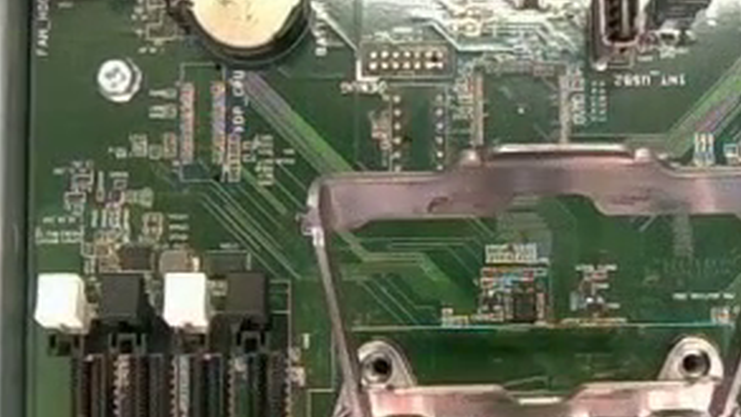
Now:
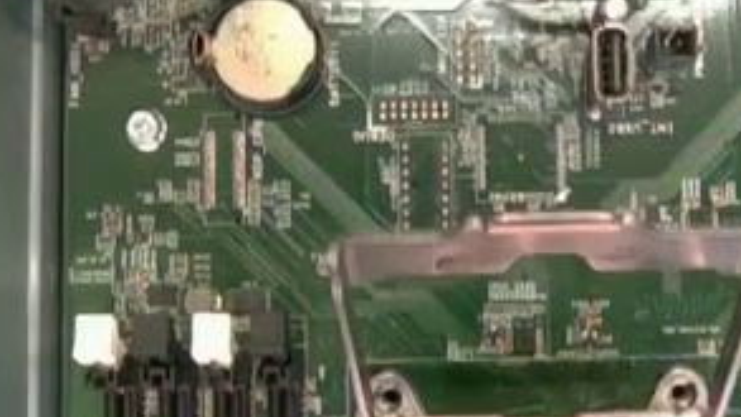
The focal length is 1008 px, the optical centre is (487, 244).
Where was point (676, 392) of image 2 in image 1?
[688, 363]
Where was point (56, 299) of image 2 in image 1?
[21, 262]
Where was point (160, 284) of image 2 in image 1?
[133, 245]
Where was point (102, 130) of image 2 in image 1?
[71, 80]
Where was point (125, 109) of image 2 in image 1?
[96, 58]
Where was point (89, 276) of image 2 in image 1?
[57, 237]
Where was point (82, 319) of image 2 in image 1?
[45, 278]
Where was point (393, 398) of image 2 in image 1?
[382, 368]
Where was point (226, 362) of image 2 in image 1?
[201, 326]
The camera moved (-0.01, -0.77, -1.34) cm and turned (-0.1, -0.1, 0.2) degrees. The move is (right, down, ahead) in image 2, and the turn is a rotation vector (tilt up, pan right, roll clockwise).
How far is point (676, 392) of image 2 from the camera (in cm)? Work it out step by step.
In image 1: (688, 363)
Lens distortion: small
Without the rotation = (688, 363) rotated by (0.1, 0.1, -0.2) degrees = (690, 361)
Disparity in y = 361 − 392 = -31 px
Pixels from centre = 361 − 244 = 117 px
Depth = (focal length × move down − pixels from centre × move ahead) ÷ disparity = (1008 × (-0.77) − 117 × (-1.34)) ÷ (-31) = (-776.16 − (-156.78)) ÷ (-31) = -619.38 ÷ (-31) = 20.0 cm
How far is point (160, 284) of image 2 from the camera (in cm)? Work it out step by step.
In image 1: (133, 245)
Lens distortion: small
Without the rotation = (133, 245) rotated by (0.1, 0.1, -0.2) degrees = (135, 244)
Disparity in y = 244 − 284 = -40 px
Pixels from centre = 244 − 244 = 0 px
Depth = (focal length × move down − pixels from centre × move ahead) ÷ disparity = (1008 × (-0.77) − 0 × (-1.34)) ÷ (-40) = (-776.16 − 0) ÷ (-40) = -776.16 ÷ (-40) = 19.4 cm
